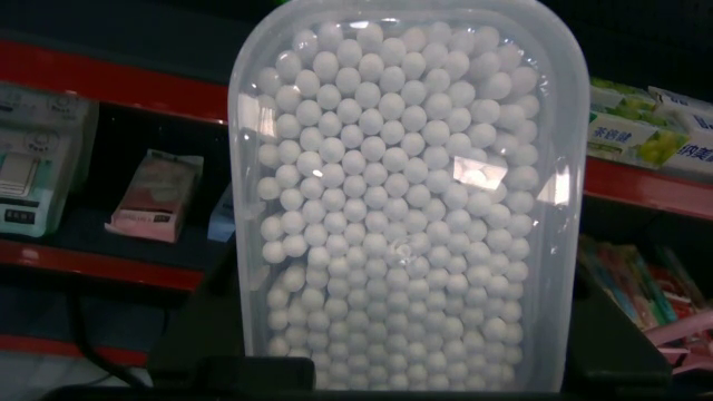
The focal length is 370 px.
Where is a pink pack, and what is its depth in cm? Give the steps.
Position in the image: (147, 217)
Opposite edges: (130, 184), (188, 206)
Size in pixels = √((188 - 130)² + (206 - 184)²) = 62 px
Real size ≈ 12.3 cm
Depth = focal length · real size / size in pixels = 370 · 12.3 / 62 = 73.4 cm
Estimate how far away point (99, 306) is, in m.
0.92
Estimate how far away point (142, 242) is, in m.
0.67
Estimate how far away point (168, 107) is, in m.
0.35
